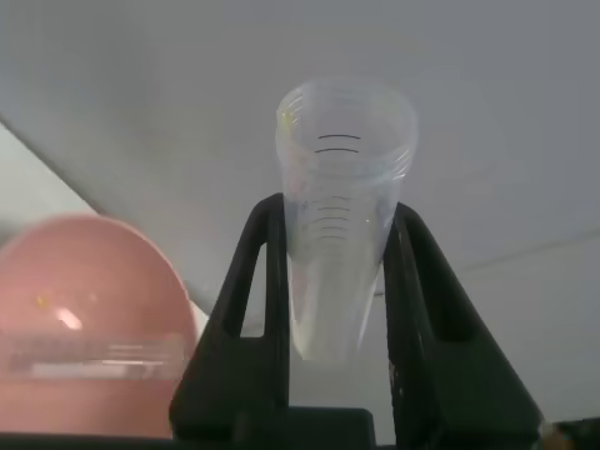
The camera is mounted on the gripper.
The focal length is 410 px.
Could you tell me how far apart the spot at (511, 120) and the spot at (150, 356) really are (cm)? No need to be exact. Digits only.

30

Estimate how far from the lens the spot at (531, 225) is. In cm, please. No need to be exact. Digits only.

34

I need to know which of the spot at (424, 133) and the spot at (135, 38) is farther from the camera.

spot at (424, 133)

